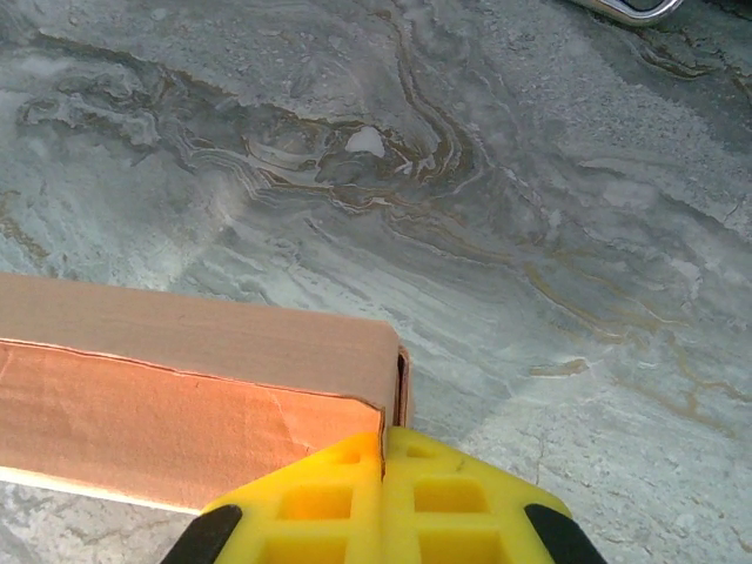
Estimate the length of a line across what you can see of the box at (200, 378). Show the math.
Physical size ~ 4.6 cm
Opposite edges: (184, 510), (211, 300)
Apparent size = sqrt((211 - 184)**2 + (510 - 300)**2) = 212 px
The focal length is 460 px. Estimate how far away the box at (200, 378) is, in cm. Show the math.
Distance = focal length * physical size / apparent size = 460 * 4.6 / 212 = 10.0 cm
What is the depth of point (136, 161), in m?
0.262
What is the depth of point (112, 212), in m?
0.252
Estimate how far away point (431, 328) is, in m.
0.209
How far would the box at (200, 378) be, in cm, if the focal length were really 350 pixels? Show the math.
Distance = focal length * physical size / apparent size = 350 * 4.6 / 212 = 7.6 cm
